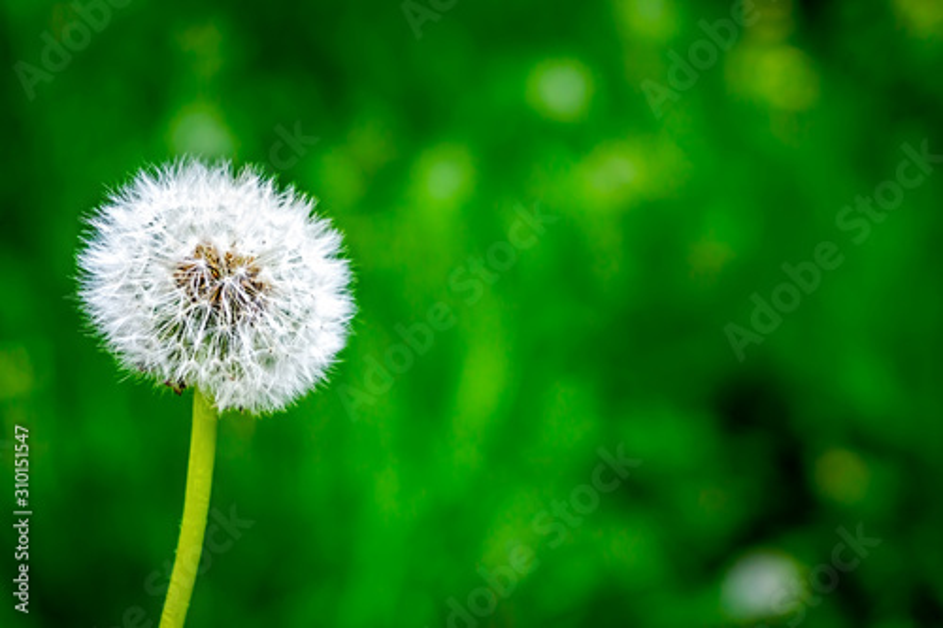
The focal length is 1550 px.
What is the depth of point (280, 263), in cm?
25.4
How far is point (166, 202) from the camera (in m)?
0.26
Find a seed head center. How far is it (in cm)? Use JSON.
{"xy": [221, 283], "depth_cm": 24.8}
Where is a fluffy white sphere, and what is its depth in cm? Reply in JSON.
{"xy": [217, 283], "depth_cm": 24.5}
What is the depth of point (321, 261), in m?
0.26
